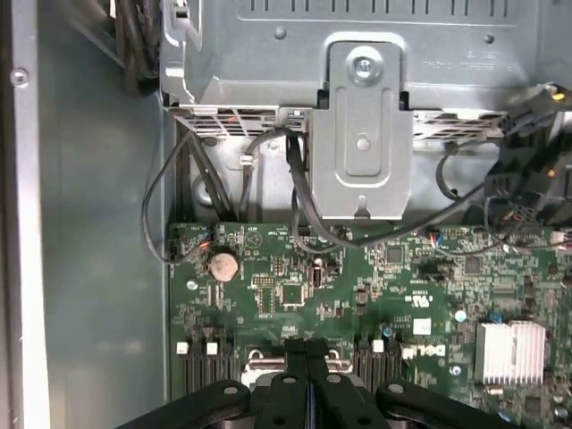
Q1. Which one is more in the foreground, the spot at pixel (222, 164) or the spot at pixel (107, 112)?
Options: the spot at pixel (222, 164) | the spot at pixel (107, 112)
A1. the spot at pixel (107, 112)

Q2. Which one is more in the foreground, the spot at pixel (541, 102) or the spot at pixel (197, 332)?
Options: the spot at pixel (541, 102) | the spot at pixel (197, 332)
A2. the spot at pixel (541, 102)

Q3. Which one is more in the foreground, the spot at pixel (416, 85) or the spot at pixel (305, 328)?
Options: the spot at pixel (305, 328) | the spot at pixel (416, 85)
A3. the spot at pixel (416, 85)

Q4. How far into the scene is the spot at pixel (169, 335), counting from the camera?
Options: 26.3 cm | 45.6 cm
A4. 26.3 cm

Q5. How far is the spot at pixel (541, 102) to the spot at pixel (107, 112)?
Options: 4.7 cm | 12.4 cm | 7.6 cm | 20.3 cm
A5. 20.3 cm

